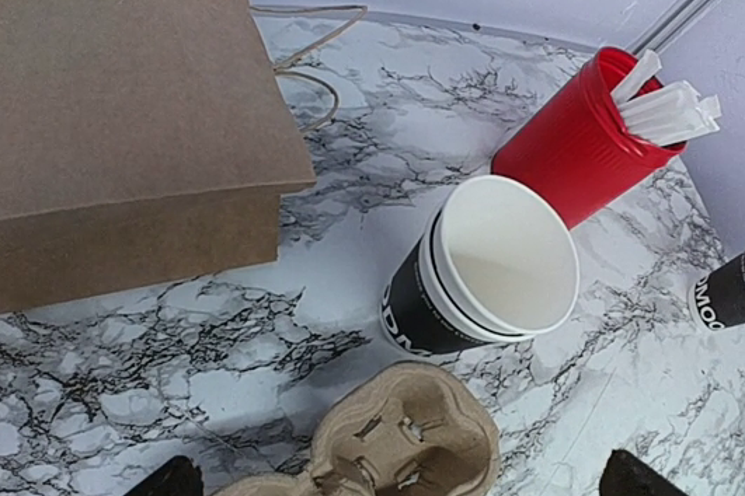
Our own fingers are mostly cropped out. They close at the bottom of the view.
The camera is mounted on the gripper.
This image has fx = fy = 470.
- Robot, how far forward along the tool axis is the cardboard cup carrier at x=373, y=471 from your fingertips, in cm? A rough figure will do. Write numbers in words.
- thirteen centimetres
